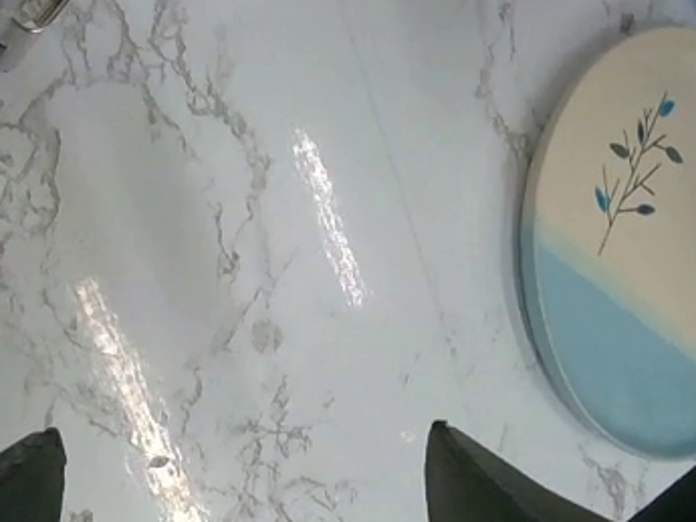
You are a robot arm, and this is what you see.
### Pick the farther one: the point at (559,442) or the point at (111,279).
Farther: the point at (559,442)

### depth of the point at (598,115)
Roughly 15.1 inches from the viewpoint.

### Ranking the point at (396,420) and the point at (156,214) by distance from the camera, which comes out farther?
That would be the point at (396,420).

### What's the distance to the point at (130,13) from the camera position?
10.4 inches, roughly.

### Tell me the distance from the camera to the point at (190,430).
The depth is 10.6 inches.

